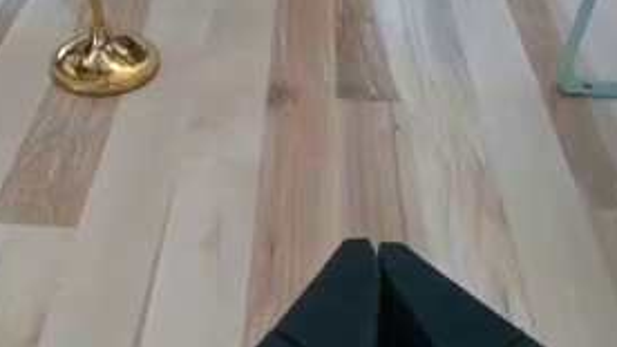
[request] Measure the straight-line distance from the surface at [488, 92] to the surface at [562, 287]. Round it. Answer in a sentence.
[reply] My estimate is 15 centimetres.
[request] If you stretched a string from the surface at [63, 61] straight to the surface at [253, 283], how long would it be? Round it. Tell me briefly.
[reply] Straight line: 20 centimetres.
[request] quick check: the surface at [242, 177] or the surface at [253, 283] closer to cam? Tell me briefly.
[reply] the surface at [253, 283]
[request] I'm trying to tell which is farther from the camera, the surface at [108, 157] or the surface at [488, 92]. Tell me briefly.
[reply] the surface at [488, 92]
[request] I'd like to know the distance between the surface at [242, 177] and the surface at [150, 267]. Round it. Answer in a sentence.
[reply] It's about 8 centimetres.
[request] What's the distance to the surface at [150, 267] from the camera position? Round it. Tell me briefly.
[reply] 35 centimetres from the camera.
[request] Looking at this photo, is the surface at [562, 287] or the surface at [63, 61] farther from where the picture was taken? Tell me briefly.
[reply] Probably the surface at [63, 61].
